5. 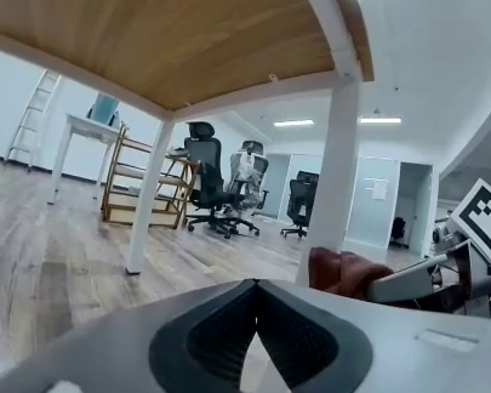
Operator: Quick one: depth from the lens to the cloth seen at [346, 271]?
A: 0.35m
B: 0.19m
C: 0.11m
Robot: B
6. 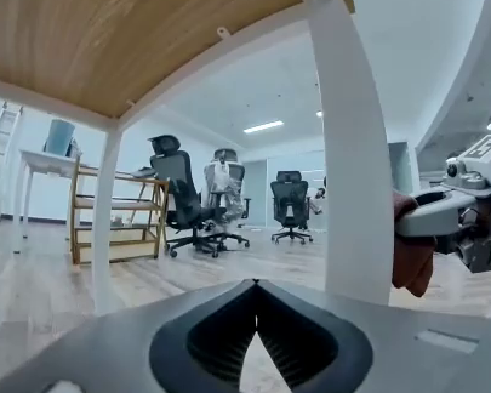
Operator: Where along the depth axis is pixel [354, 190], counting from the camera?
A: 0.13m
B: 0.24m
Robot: A
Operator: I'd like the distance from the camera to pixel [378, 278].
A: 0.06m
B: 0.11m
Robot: B
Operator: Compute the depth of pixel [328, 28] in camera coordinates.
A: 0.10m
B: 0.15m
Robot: B
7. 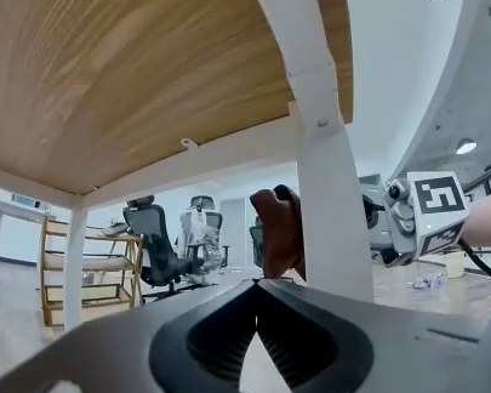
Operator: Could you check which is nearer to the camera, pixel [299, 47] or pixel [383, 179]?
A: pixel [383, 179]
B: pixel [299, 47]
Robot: B
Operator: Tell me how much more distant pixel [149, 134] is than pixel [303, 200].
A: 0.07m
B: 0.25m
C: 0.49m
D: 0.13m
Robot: A
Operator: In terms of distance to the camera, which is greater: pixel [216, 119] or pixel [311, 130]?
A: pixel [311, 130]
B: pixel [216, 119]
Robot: B
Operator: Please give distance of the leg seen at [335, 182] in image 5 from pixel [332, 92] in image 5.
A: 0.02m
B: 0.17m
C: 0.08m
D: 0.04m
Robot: B
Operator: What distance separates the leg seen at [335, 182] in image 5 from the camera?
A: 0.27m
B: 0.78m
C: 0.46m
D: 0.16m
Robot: A
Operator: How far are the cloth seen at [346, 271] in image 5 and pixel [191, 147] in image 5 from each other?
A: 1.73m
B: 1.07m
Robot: A
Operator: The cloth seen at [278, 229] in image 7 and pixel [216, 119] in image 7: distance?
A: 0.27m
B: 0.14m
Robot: B
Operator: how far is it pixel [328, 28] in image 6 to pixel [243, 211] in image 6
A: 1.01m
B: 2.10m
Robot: B
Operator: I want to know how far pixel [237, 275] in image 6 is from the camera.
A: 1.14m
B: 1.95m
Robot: A
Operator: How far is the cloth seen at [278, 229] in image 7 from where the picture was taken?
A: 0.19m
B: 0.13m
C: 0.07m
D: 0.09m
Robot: A
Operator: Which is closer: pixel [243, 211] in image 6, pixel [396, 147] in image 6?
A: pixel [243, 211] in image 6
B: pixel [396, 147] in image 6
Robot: A
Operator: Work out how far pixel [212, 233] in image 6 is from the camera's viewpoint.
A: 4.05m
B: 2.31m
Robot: B
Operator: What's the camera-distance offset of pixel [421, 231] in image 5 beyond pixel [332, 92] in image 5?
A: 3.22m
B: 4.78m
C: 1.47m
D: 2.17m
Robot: A
